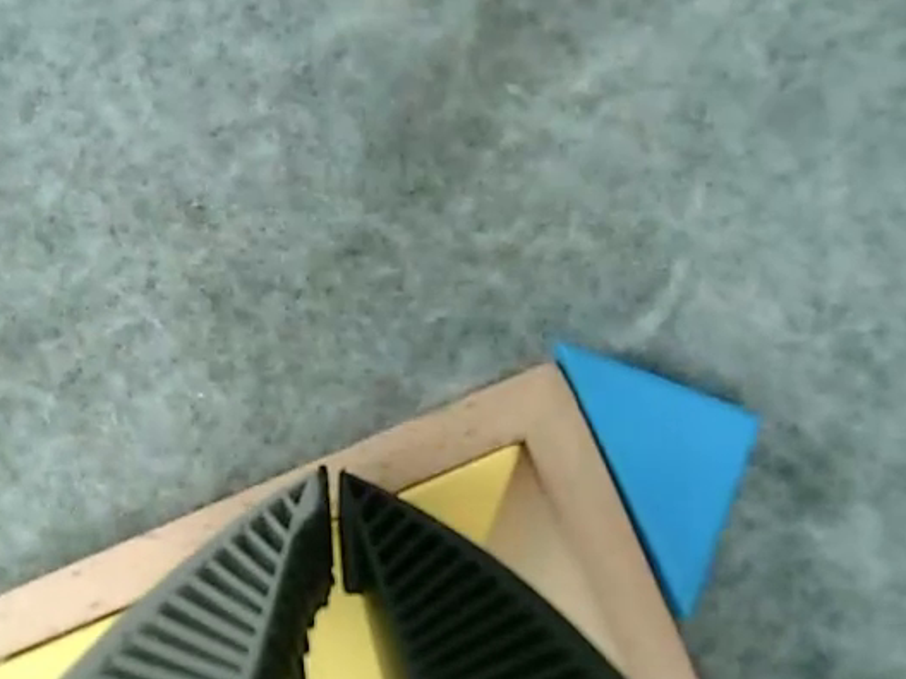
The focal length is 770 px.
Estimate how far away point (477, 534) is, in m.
0.121
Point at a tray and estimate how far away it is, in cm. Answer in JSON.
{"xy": [433, 429], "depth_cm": 12.0}
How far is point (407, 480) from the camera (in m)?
0.122
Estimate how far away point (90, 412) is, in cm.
12.8
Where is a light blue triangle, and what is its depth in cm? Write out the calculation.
Location: (656, 450)
Endpoints: (616, 483), (756, 418)
Size in the image = sqrt((756 - 616)^2 + (483 - 418)^2) = 154 px
Physical size: about 2.2 cm
Depth = focal length * physical size / size in the image = 770 * 2.2 / 154 = 11.0 cm
